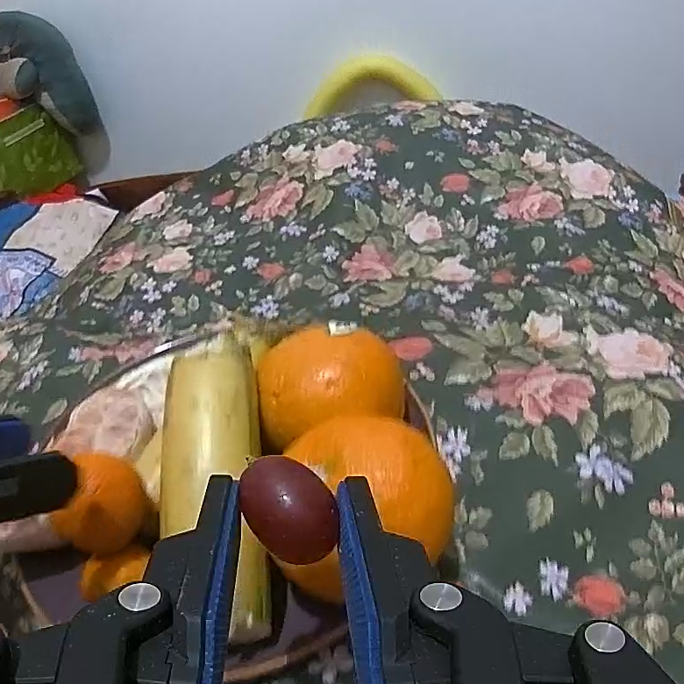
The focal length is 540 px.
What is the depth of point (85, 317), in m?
0.48
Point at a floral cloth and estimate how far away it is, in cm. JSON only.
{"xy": [560, 272], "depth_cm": 35.5}
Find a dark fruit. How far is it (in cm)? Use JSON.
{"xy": [288, 507], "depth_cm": 11.7}
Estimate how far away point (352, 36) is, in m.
1.20
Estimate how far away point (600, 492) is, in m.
0.20
